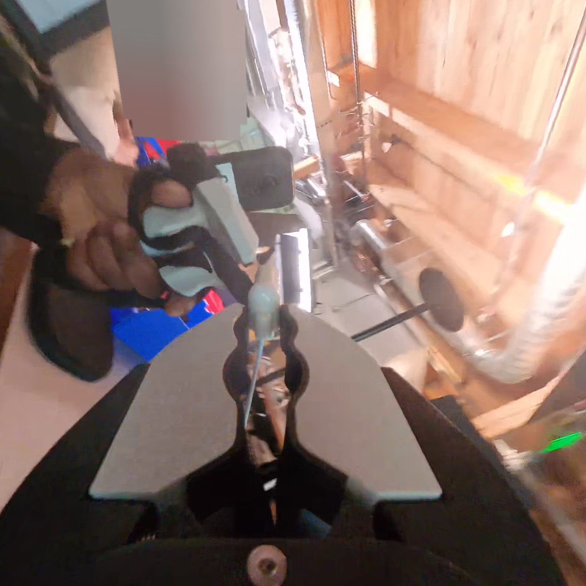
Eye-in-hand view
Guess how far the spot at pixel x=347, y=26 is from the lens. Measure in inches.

around 190.6 inches

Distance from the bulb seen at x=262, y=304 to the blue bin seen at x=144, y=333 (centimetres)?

around 45.2 centimetres

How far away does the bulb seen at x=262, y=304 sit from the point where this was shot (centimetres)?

around 12.6 centimetres

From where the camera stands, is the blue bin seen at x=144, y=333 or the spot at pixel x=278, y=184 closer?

the spot at pixel x=278, y=184

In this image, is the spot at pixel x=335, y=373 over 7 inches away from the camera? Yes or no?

no

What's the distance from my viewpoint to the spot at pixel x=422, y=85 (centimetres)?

around 410.2 centimetres

